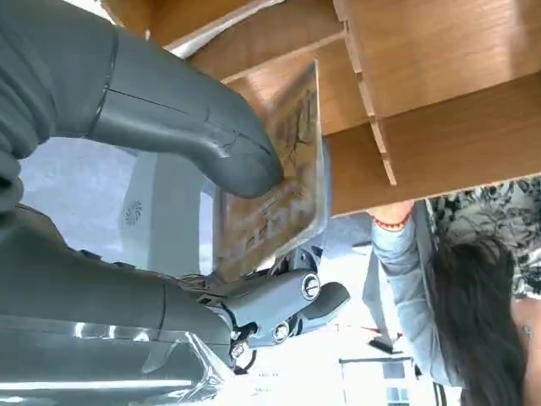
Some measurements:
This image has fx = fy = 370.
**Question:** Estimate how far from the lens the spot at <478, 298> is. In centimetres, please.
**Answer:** 62.4

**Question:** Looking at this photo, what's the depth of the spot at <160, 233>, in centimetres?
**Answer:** 112.8

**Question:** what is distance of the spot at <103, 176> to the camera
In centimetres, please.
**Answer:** 182.6

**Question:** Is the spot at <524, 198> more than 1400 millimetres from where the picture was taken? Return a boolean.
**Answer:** False

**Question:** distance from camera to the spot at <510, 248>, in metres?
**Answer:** 0.669

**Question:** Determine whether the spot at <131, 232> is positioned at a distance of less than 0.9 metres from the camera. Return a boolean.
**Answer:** False

